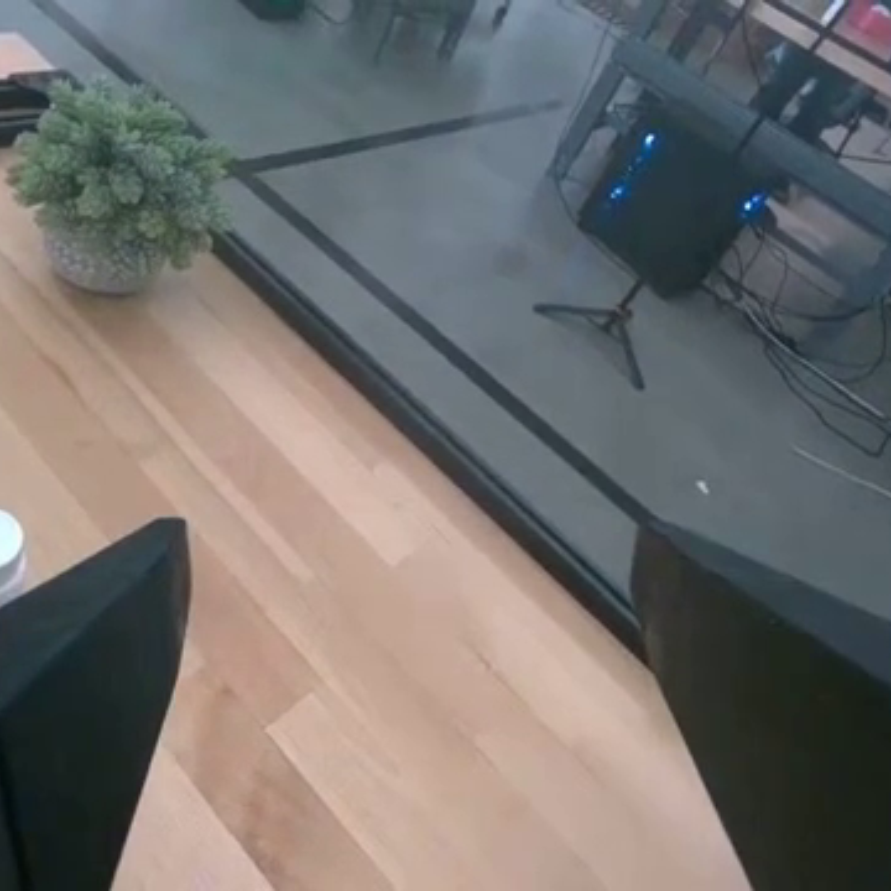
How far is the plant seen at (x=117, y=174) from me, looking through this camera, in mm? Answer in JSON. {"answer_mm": 520}
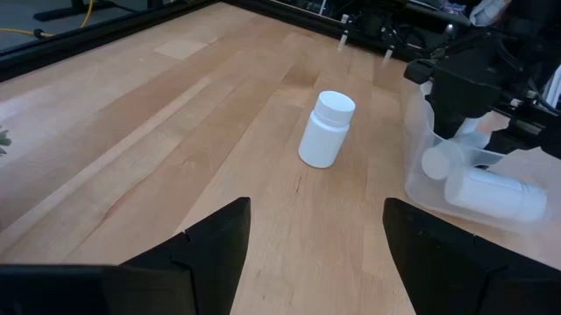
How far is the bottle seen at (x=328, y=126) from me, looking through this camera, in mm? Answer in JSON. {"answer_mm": 267}
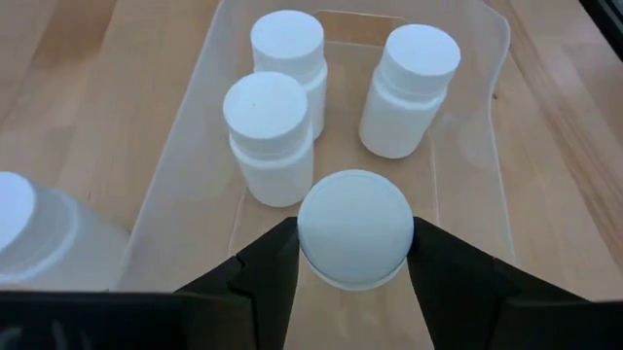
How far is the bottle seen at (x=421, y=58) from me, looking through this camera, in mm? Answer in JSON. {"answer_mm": 149}
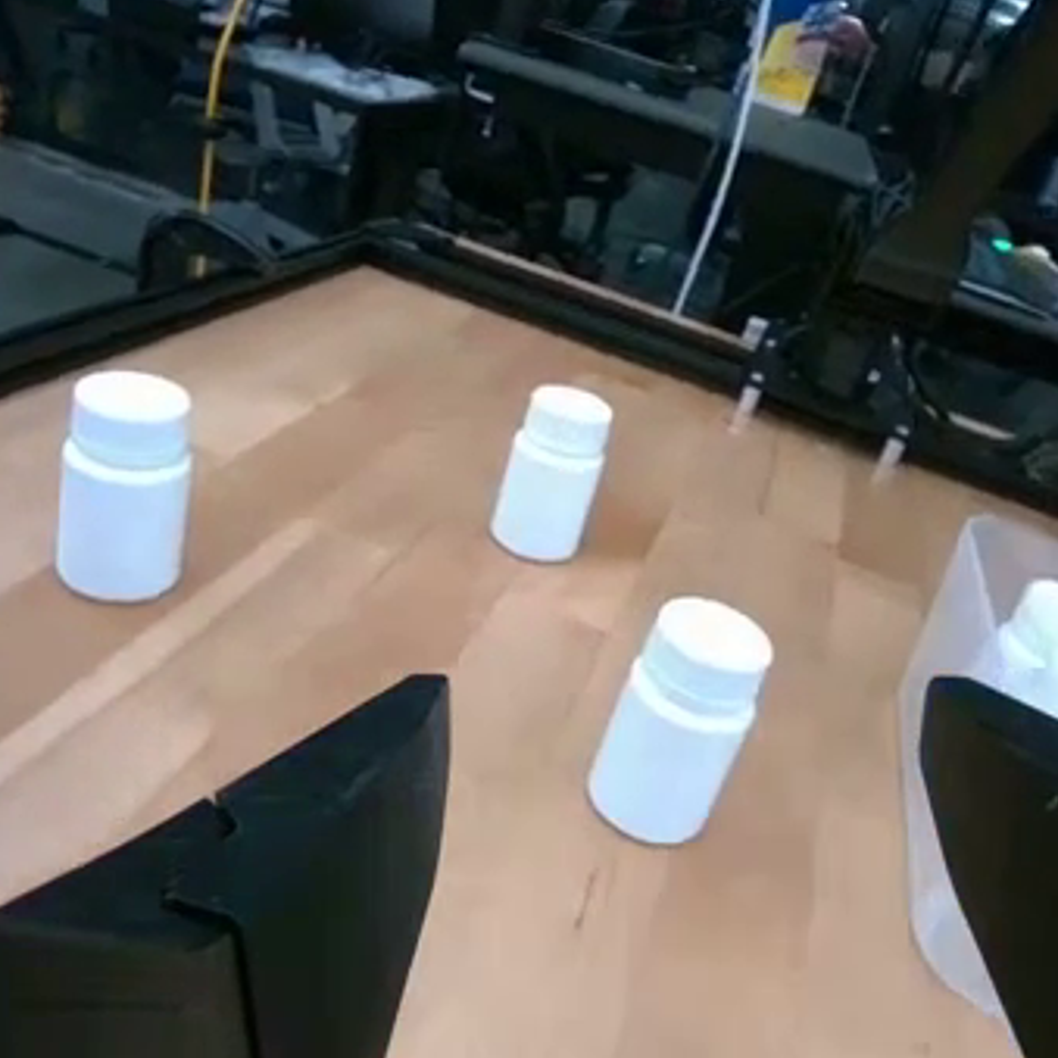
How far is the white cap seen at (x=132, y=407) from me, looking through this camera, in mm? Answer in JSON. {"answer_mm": 326}
